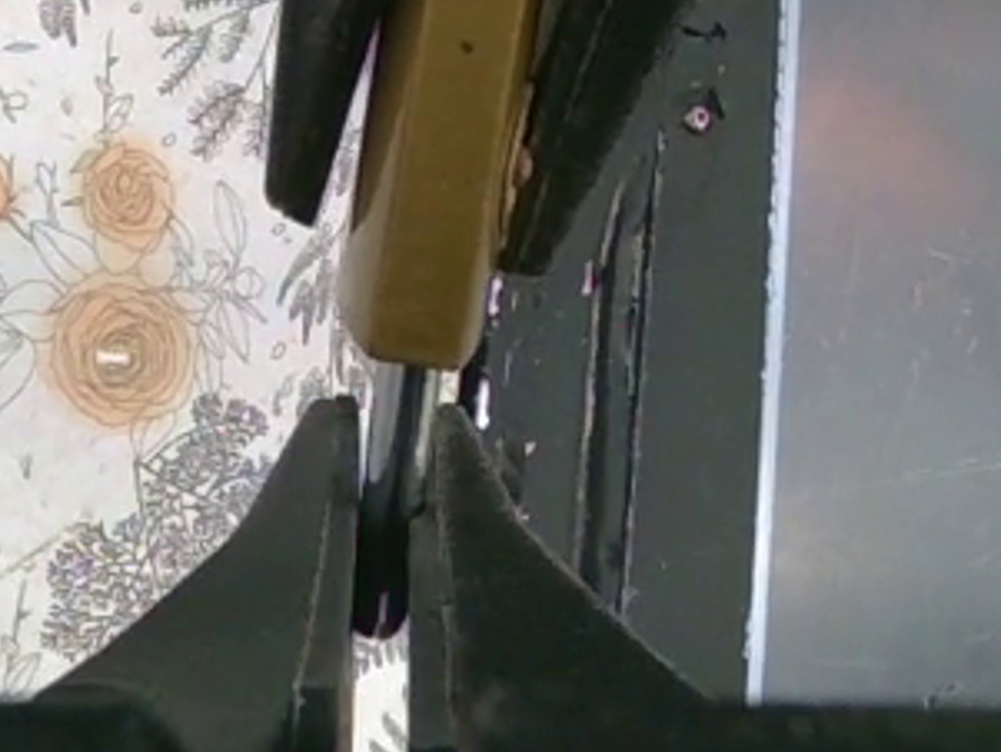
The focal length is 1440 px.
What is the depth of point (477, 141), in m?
0.106
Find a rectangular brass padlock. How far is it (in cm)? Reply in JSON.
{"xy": [457, 41], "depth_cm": 10.5}
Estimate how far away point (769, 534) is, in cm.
49.3
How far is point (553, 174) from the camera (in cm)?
11.4
